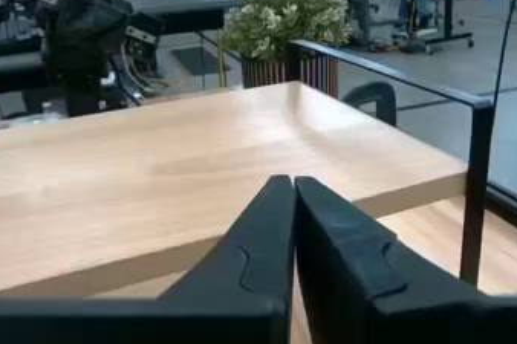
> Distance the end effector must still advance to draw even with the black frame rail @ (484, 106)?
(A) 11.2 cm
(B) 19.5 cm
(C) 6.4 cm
A
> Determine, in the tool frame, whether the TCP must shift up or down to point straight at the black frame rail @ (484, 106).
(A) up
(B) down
B
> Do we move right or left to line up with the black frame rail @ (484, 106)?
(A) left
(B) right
B
